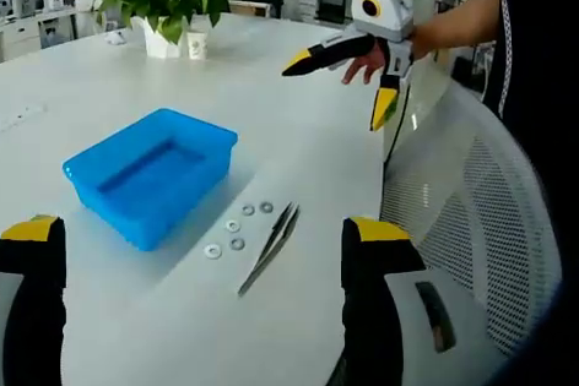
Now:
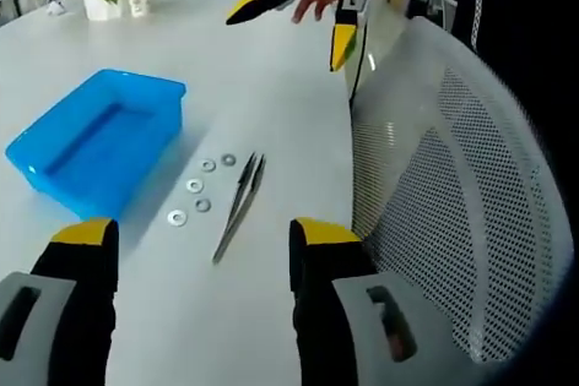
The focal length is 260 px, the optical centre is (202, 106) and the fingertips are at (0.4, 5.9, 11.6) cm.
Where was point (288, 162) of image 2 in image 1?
[320, 215]
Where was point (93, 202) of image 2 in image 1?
[138, 225]
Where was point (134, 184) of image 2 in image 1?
[178, 216]
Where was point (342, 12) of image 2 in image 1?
[387, 77]
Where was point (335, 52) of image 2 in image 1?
[376, 113]
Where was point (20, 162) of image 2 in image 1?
[75, 178]
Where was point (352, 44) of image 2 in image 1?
[393, 107]
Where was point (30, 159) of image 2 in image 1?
[85, 177]
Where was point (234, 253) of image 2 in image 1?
[259, 288]
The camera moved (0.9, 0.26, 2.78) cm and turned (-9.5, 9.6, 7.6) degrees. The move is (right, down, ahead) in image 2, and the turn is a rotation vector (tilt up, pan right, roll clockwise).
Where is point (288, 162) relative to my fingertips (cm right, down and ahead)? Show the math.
Same point in image 1: (320, 215)
Lens distortion: too large to triangulate
Depth by eye ≈ 25.1 cm
Right of the camera ≈ 8.8 cm
Down from the camera ≈ 5.7 cm
From the fingertips = (right, down, depth) − fingertips = (8.8, 5.7, 25.1) − (0.4, 5.9, 11.6) = (8.4, -0.2, 13.5) cm
Between the fingers? no
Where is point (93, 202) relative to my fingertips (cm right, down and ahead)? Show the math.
Same point in image 1: (138, 225)
Lens distortion: too large to triangulate
Depth by eye ≈ 16.4 cm
Right of the camera ≈ -7.7 cm
Down from the camera ≈ 6.9 cm
From the fingertips = (right, down, depth) − fingertips = (-7.7, 6.9, 16.4) − (0.4, 5.9, 11.6) = (-8.1, 1.0, 4.8) cm
Between the fingers? no
